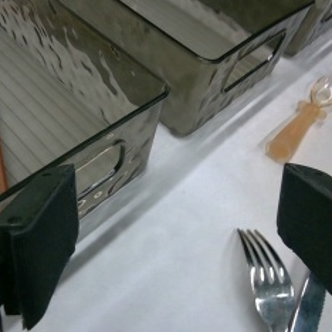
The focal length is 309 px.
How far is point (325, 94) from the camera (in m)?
0.307
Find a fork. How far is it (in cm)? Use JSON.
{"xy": [268, 279], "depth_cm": 18.0}
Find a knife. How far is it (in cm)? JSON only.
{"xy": [308, 307], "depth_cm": 17.8}
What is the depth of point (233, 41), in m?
0.339
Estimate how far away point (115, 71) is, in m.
0.196
